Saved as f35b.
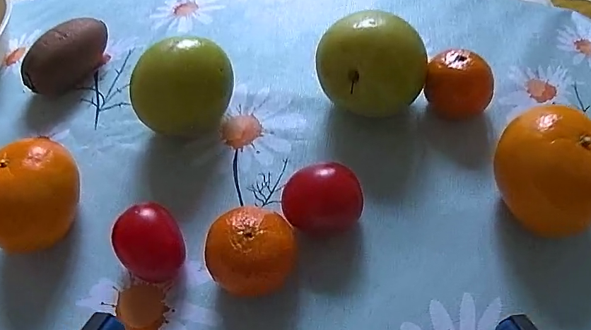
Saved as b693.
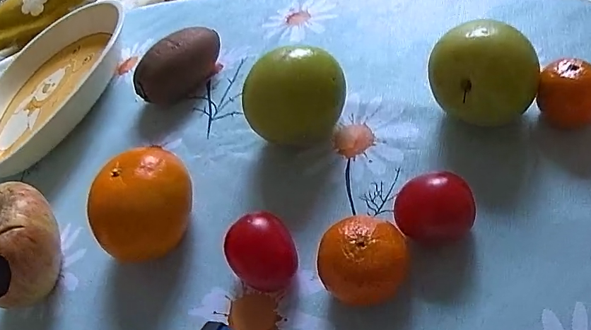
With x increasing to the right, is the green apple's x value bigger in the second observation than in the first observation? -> yes
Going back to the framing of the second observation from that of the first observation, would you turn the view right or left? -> left
